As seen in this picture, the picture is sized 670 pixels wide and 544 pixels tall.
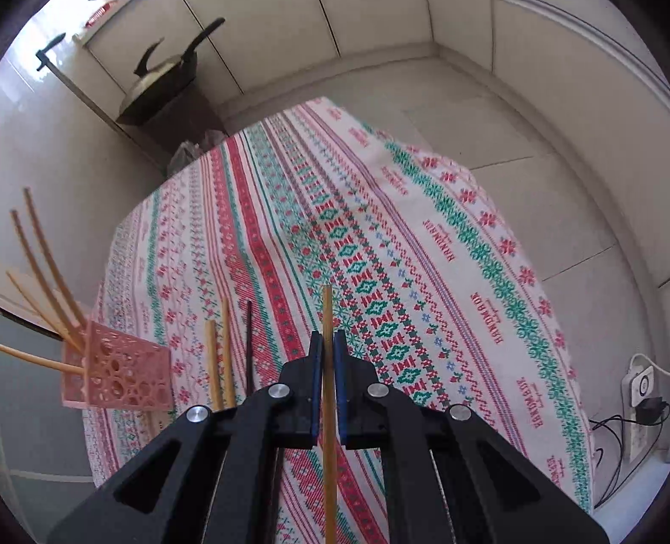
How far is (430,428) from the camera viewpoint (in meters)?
0.064

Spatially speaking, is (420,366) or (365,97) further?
(365,97)

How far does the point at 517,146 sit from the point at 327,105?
543 millimetres

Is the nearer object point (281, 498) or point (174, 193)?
point (281, 498)

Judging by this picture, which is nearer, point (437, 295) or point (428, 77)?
point (437, 295)

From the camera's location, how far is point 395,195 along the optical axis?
218mm

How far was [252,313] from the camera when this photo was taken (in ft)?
0.692

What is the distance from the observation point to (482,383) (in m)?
0.144

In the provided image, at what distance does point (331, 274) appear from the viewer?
0.679 ft

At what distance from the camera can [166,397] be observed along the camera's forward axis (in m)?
0.192

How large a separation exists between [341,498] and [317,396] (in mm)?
132

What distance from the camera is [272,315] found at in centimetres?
20.5

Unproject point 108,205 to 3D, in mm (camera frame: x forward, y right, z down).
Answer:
(539, -666, -200)

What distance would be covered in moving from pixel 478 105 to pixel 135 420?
104.5 centimetres

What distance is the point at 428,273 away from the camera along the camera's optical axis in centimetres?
18.6

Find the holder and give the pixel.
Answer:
(119, 372)

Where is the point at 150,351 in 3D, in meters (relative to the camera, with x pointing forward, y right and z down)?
(0.196, -0.175, 0.075)

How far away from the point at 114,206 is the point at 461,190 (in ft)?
2.841

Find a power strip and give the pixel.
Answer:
[637, 443]

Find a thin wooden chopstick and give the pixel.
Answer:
(327, 309)
